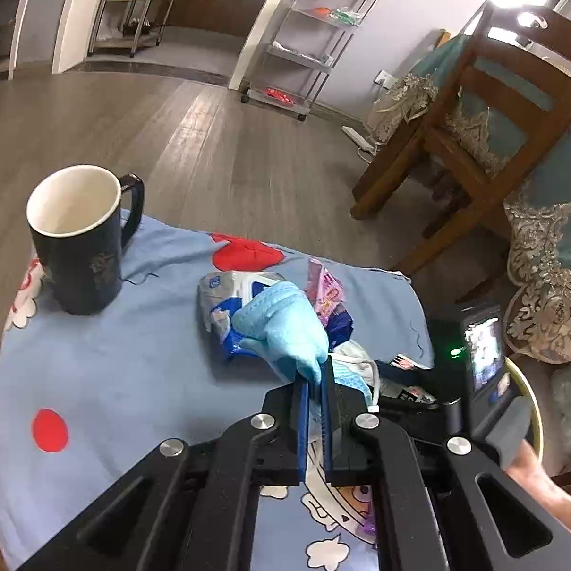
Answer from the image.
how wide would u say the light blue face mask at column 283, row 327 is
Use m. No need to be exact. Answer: 0.04 m.
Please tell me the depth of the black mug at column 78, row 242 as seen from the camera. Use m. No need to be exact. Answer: 0.14 m.
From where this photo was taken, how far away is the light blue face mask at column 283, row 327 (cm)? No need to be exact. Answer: 11 cm.
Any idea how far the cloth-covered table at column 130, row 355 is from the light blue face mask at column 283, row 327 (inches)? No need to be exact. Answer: 7 in.
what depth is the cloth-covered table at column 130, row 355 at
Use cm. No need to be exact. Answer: 21 cm.
